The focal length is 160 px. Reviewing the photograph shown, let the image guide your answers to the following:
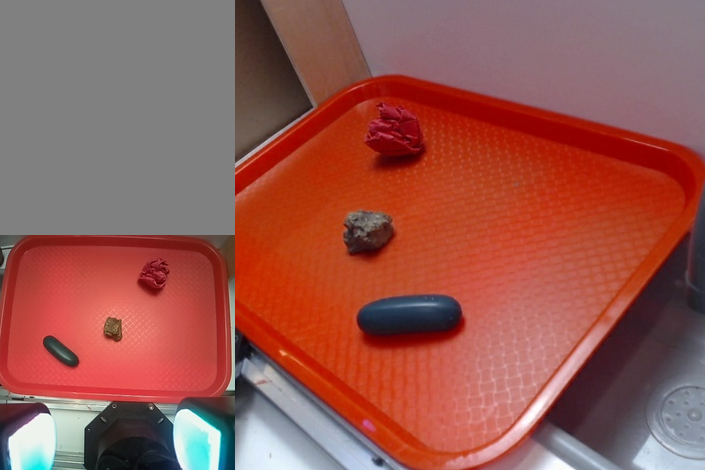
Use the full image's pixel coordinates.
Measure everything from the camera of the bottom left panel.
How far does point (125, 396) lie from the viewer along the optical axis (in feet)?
0.924

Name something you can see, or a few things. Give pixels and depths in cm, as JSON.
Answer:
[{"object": "pickle", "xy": [61, 351], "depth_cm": 28.3}]

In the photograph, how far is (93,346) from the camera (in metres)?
0.306

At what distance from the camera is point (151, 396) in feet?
0.931

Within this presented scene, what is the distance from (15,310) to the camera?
0.996 ft

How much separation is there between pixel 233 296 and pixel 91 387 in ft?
1.151

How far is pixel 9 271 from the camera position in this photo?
301mm

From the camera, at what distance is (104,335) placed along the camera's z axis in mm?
310

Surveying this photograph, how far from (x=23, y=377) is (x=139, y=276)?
300mm

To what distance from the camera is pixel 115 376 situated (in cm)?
30.3

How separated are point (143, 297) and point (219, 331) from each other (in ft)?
0.534

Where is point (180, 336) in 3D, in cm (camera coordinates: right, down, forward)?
(12.1, -3.1, 31.7)

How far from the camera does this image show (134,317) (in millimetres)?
315

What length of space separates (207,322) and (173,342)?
0.264 feet

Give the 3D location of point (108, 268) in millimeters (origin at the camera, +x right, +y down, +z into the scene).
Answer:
(-18, -168, 321)
